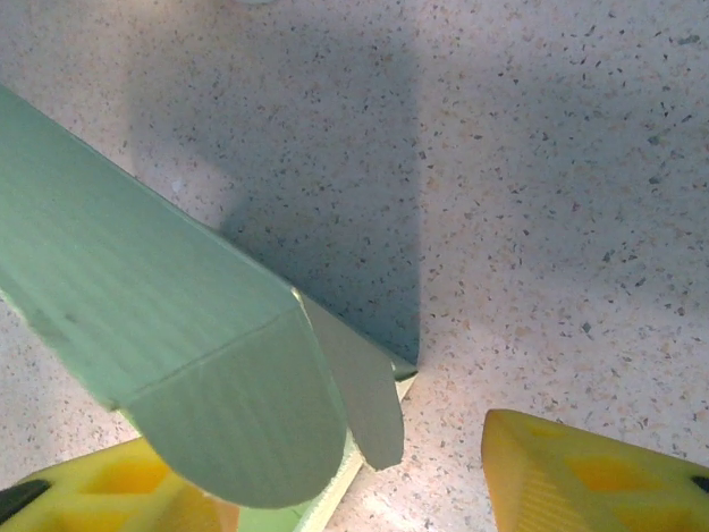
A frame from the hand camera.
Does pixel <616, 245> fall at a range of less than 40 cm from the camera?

yes

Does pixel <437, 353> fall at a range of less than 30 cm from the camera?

yes

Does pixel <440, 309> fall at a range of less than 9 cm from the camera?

no

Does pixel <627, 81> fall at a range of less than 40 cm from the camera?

yes

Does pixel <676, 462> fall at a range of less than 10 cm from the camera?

yes

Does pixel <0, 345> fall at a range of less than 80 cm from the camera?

yes

